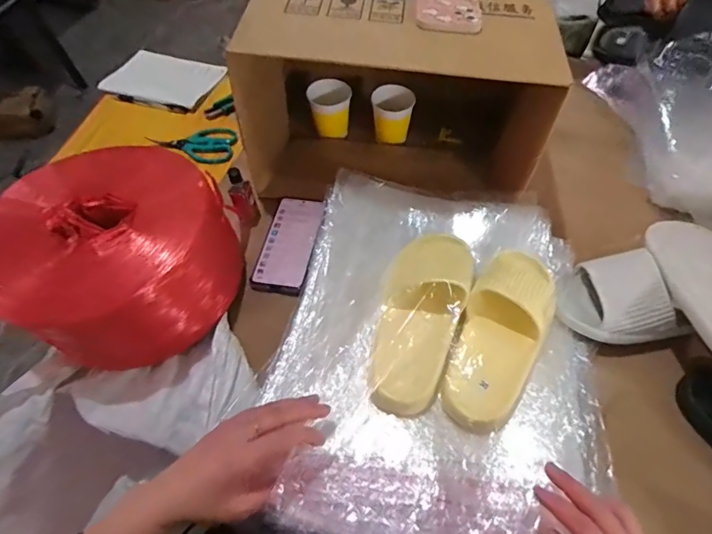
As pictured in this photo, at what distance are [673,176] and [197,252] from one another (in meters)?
0.71

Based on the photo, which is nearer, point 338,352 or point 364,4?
point 338,352

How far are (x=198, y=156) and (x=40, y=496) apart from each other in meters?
0.54

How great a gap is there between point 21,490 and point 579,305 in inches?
29.25

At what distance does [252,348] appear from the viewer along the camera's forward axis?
1.924 feet

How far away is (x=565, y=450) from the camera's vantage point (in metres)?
0.44

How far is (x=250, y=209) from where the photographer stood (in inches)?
27.20

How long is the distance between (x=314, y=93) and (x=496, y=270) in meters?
0.42

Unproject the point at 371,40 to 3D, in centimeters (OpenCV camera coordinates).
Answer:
(2.1, -29.4, 57.1)

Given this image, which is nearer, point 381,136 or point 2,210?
point 2,210

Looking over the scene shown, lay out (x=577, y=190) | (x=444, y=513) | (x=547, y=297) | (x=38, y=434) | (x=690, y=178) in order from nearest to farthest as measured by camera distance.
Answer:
(x=444, y=513) < (x=547, y=297) < (x=38, y=434) < (x=690, y=178) < (x=577, y=190)

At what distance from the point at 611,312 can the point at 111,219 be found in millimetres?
631

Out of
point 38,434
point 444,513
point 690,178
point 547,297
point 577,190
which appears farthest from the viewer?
point 577,190

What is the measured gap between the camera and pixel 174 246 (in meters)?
0.51

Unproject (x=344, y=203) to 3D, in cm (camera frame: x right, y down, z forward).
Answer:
(-1.4, -8.6, 60.8)

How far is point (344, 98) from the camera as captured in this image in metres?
0.73

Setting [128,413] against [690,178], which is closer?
[128,413]

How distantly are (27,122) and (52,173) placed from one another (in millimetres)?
1585

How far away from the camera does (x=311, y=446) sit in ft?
1.50

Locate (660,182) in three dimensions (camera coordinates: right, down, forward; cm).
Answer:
(51.5, -14.2, 69.6)

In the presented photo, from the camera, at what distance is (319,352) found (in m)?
0.52

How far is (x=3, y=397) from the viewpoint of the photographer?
559 millimetres

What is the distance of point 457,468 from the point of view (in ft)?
1.47
